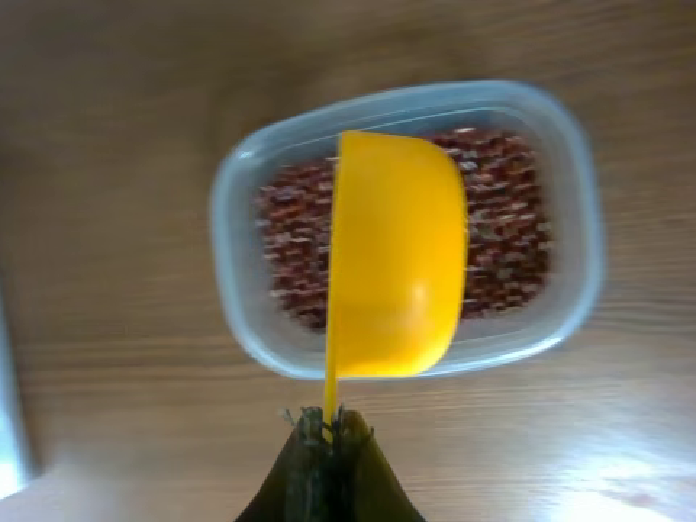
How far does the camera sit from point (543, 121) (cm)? 18.9 cm
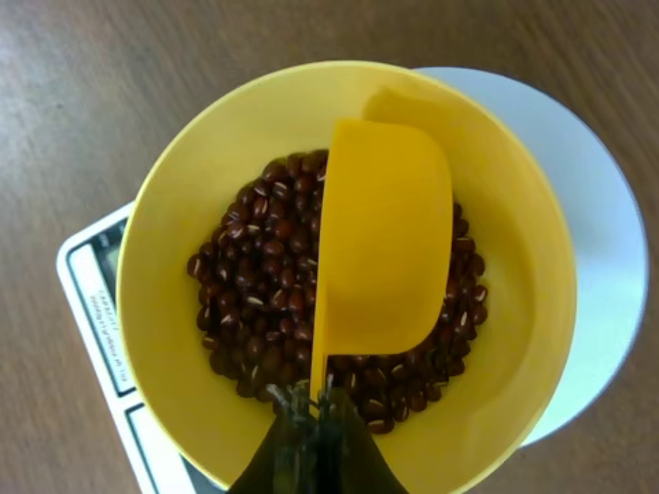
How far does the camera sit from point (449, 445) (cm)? 12.5 cm
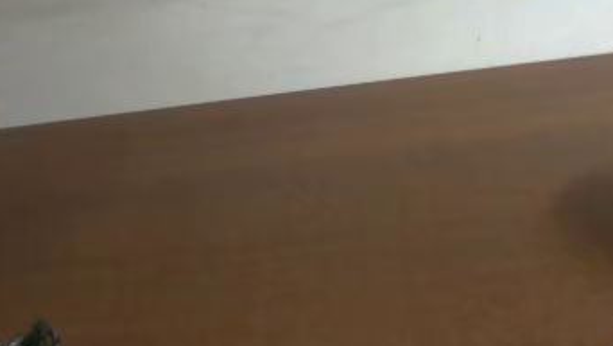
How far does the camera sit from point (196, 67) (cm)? 62.4 cm
